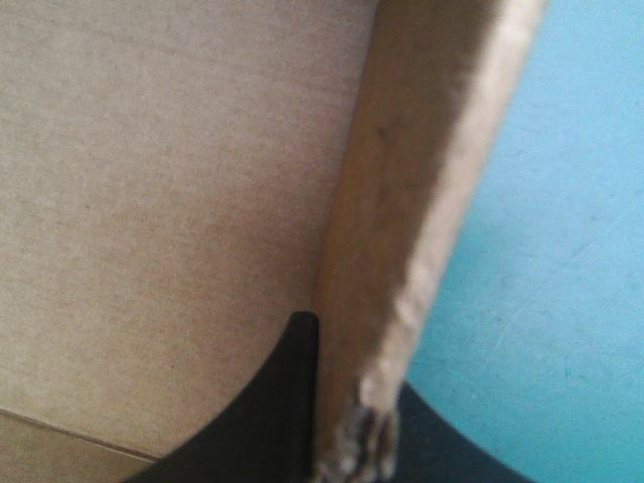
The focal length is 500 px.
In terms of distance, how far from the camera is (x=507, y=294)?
178mm

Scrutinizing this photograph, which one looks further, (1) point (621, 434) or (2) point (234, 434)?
(1) point (621, 434)

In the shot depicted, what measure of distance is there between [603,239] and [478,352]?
5.8 centimetres

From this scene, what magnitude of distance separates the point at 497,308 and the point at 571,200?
45mm

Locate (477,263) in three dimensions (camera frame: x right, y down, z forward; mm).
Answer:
(56, 16, 177)

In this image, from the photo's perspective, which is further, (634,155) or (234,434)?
(634,155)

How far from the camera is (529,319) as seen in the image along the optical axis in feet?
0.58

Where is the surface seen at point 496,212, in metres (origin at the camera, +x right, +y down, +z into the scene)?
(0.061, -0.002, 0.174)

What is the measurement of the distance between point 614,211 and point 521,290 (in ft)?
0.13

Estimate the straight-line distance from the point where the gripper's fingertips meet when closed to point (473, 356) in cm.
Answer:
8.3

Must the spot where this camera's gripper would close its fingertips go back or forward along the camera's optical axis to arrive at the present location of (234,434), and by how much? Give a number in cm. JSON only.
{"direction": "back", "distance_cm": 5.2}

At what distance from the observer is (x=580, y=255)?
0.17 meters

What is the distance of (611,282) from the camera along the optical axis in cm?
17.3

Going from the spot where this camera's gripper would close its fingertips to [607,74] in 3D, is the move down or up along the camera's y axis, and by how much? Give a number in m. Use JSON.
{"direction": "up", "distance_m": 0.080}

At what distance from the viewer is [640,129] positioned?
0.17 m

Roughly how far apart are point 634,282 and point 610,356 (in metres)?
0.03

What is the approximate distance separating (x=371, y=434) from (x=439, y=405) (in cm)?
12.7

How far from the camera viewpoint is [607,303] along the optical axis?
0.570 ft

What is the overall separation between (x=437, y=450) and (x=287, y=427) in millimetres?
21

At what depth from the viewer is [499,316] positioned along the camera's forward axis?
17.9 cm

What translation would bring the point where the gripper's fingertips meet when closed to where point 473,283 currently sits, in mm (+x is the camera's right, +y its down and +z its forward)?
(53, -9, 56)

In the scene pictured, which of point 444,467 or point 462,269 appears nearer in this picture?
point 444,467

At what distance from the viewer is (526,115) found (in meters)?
0.17

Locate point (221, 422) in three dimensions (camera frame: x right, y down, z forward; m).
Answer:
(-0.015, 0.030, 0.074)

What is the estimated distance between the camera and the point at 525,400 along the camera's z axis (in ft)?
0.60
